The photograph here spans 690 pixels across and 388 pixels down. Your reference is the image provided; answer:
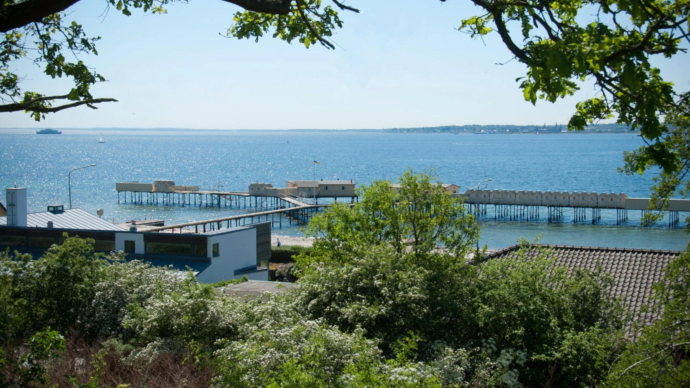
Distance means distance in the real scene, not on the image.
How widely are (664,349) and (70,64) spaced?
7486 millimetres

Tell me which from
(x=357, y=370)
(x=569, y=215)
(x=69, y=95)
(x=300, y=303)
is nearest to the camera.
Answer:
(x=69, y=95)

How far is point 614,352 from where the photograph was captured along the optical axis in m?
10.1

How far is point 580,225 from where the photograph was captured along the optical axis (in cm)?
6488

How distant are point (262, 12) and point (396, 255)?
6901 millimetres

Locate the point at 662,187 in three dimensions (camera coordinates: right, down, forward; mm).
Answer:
(3807, -84, 6641)

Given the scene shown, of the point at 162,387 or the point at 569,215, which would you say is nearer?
the point at 162,387

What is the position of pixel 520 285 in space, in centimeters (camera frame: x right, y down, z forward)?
(352, 183, 1108)

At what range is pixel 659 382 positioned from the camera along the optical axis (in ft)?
19.4

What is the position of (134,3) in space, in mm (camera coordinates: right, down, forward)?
(-2492, -2261, 6559)

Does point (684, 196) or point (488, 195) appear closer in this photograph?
point (684, 196)

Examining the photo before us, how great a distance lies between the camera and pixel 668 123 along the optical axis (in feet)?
20.9

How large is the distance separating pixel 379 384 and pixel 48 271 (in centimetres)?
854

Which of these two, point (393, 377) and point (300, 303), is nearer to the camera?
point (393, 377)

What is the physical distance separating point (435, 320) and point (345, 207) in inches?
260

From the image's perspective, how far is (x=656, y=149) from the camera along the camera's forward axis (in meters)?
4.04

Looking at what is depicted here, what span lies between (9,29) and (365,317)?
21.7 feet

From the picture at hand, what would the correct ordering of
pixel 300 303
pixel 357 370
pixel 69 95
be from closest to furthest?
pixel 69 95, pixel 357 370, pixel 300 303

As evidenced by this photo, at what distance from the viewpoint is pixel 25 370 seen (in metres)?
5.94

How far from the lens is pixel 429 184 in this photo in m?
15.9

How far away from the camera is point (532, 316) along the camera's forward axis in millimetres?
10391

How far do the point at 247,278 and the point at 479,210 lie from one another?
179ft

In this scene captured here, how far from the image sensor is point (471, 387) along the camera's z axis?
8328 mm
